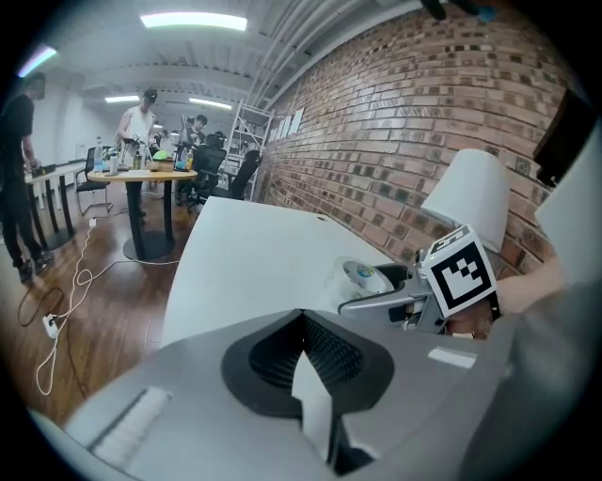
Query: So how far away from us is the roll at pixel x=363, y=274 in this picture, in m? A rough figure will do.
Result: 0.23m
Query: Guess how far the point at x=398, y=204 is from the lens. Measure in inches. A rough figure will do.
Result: 17in
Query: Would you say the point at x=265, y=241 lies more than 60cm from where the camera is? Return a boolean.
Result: False
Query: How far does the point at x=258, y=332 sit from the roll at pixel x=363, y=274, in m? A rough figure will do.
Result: 0.21m
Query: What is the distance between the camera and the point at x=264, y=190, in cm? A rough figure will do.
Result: 175cm
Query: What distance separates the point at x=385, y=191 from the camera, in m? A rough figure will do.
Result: 0.48m
